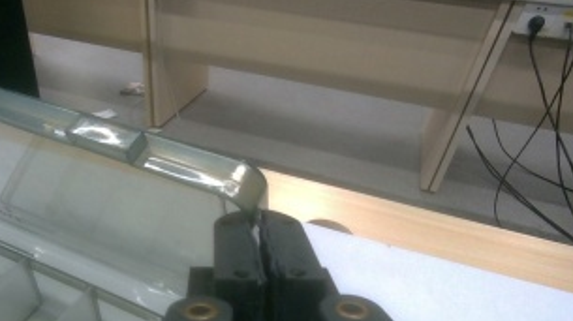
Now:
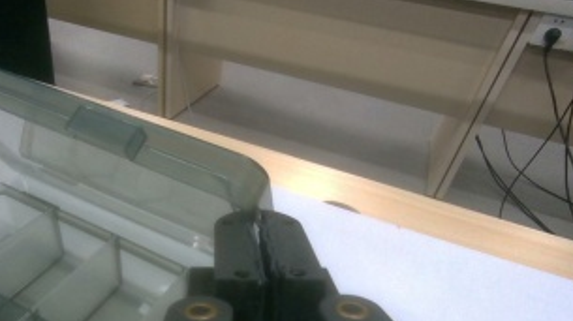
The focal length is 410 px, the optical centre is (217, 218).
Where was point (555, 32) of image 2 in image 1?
[538, 20]
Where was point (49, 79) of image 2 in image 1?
[36, 94]
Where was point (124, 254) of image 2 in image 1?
[103, 304]
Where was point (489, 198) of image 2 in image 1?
[483, 188]
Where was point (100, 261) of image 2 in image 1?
[78, 313]
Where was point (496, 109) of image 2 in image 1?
[485, 100]
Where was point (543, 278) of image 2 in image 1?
[540, 293]
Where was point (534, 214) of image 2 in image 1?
[529, 202]
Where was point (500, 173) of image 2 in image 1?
[493, 162]
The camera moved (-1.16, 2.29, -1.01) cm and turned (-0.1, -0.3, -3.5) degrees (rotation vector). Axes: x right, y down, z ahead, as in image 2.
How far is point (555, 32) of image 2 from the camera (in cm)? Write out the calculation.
Match in image 1: (538, 20)
Lens distortion: small
Corrected for the turn = (538, 20) rotated by (0.1, 0.3, 3.5) degrees = (553, 38)
Parallax in y = 38 − 32 = 6 px, too small to triangulate
Depth ≈ 116.8 cm
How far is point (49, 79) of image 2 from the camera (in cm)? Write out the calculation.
Match in image 1: (36, 94)
Lens distortion: small
Corrected for the turn = (36, 94) rotated by (0.1, 0.3, 3.5) degrees = (46, 83)
Parallax in y = 83 − 79 = 4 px, too small to triangulate
Depth ≈ 139.6 cm
